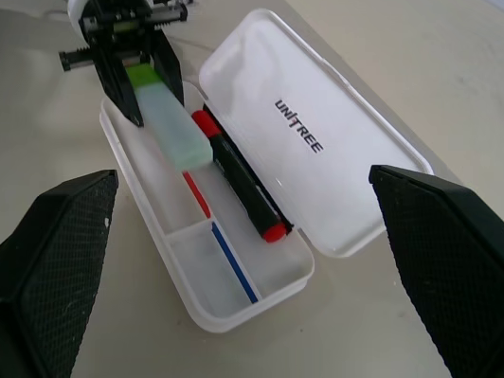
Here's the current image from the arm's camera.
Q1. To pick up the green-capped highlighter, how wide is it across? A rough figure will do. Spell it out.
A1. one inch

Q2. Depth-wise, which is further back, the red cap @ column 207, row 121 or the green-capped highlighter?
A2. the red cap

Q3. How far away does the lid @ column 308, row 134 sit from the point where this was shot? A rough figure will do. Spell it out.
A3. eleven inches

